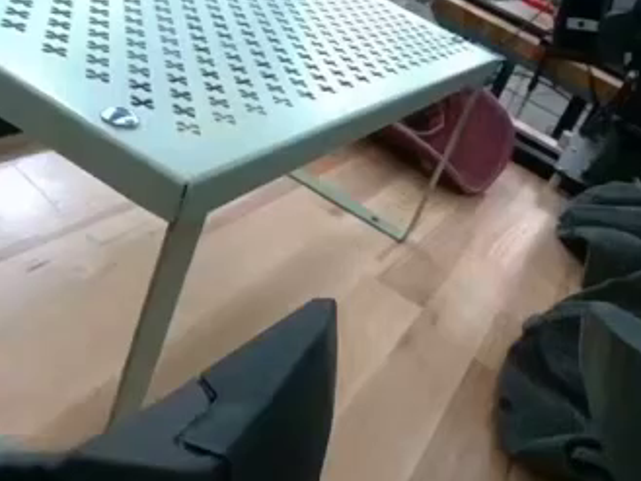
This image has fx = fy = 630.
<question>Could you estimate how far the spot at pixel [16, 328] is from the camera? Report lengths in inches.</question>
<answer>~12.1 in</answer>
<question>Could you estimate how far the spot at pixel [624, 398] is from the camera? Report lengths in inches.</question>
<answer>~3.3 in</answer>
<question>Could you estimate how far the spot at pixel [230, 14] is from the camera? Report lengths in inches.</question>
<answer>~11.1 in</answer>
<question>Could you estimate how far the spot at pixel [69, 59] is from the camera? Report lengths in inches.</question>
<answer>~7.3 in</answer>
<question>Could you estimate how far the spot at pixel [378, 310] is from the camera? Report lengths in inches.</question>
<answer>~16.0 in</answer>
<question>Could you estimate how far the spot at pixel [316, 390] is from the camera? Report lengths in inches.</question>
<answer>~3.6 in</answer>
